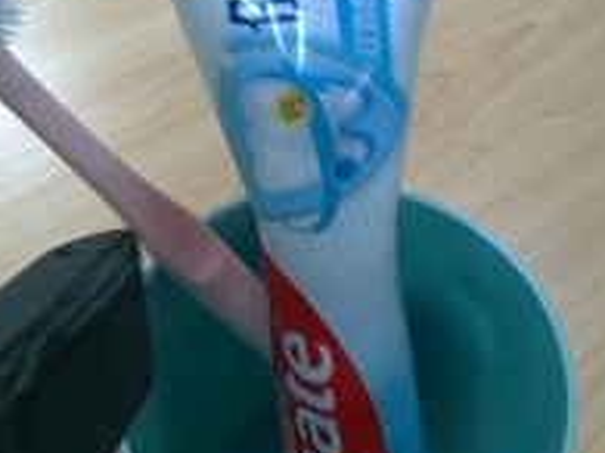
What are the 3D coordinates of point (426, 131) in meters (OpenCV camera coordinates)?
(0.057, -0.043, 0.308)

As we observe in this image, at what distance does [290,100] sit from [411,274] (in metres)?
0.070

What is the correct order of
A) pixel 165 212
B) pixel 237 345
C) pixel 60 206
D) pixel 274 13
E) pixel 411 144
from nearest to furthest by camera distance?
pixel 274 13, pixel 165 212, pixel 237 345, pixel 60 206, pixel 411 144

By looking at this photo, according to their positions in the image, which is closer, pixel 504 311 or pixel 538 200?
pixel 504 311

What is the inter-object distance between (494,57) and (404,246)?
22.3 centimetres

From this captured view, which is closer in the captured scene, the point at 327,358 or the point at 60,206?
the point at 327,358

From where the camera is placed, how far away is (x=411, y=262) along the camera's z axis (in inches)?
6.18

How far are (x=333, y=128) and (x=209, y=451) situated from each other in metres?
0.108

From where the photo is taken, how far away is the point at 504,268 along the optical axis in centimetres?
14.1

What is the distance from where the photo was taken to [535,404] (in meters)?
0.134

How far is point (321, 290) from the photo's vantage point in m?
0.112

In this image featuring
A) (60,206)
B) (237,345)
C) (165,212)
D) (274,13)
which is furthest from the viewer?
(60,206)

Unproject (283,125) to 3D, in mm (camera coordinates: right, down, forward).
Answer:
(-2, -15, 104)

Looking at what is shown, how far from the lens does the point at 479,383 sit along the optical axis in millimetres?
157

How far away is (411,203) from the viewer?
5.76 inches

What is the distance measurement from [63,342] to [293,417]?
6.3 cm

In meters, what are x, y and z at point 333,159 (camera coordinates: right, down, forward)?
(0.005, -0.010, 0.105)

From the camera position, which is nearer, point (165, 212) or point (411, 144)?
point (165, 212)

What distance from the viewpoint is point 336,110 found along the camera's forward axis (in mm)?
103

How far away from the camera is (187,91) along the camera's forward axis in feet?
1.041

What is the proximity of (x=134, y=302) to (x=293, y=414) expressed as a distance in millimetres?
47

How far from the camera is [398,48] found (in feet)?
0.342

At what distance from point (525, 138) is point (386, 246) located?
217 mm
